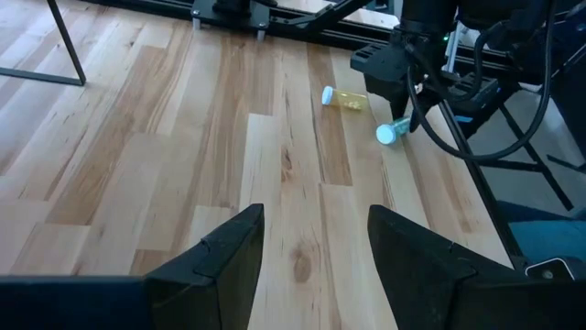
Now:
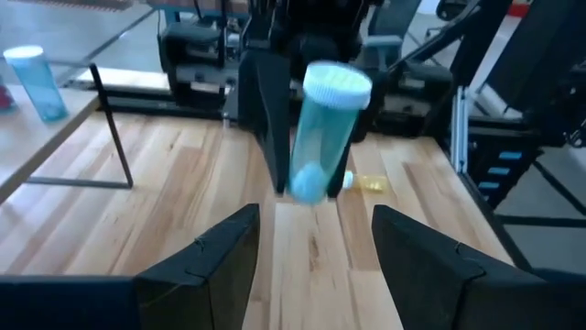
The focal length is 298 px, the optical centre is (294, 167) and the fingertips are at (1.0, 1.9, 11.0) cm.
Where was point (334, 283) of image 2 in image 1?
[305, 194]
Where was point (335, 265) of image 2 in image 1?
[307, 178]
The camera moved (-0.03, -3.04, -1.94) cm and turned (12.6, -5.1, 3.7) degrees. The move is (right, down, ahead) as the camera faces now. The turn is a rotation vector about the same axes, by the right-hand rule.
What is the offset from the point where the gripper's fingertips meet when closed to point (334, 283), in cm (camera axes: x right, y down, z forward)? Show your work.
Match in image 1: (305, 194)
Lens distortion: small
Corrected for the turn = (305, 194) rotated by (-12.6, 5.1, -3.7) degrees = (337, 261)
Shift in y = 261 - 283 = -22 px
Pixels from centre = 261 - 167 = 94 px
Depth = (focal length × move down - pixels from centre × move ahead) / shift = (298 × (-3.04) - 94 × (-1.94)) / (-22) = (-905.92 - (-182.36)) / (-22) = -723.56 / (-22) = 32.9 cm
Right of the camera = (x - centre x) × depth / focal length = (334 - 294) × 32.9 / 298 = 4.4 cm
Down from the camera = (y - centre y) × depth / focal length = (283 - 167) × 32.9 / 298 = 12.8 cm
From the fingertips = (right, down, depth) - fingertips = (4.4, 12.8, 32.9) - (1.0, 1.9, 11.0) = (3.4, 10.9, 21.9) cm
Would the fingertips close on that exact spot? no
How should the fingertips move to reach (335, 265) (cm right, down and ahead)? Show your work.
Match in image 1: (307, 178)
Lens distortion: small
Corrected for the turn = (307, 178) rotated by (-12.6, 5.1, -3.7) degrees = (338, 244)
Shift in y = 244 - 265 = -21 px
Pixels from centre = 244 - 167 = 77 px
Depth = (focal length × move down - pixels from centre × move ahead) / shift = (298 × (-3.04) - 77 × (-1.94)) / (-21) = (-905.92 - (-149.38)) / (-21) = -756.54 / (-21) = 36.0 cm
Right of the camera = (x - centre x) × depth / focal length = (335 - 294) × 36.0 / 298 = 5.0 cm
Down from the camera = (y - centre y) × depth / focal length = (265 - 167) × 36.0 / 298 = 11.8 cm
From the fingertips = (right, down, depth) - fingertips = (5.0, 11.8, 36.0) - (1.0, 1.9, 11.0) = (4.0, 9.9, 25.0) cm
Would the fingertips close on that exact spot? no
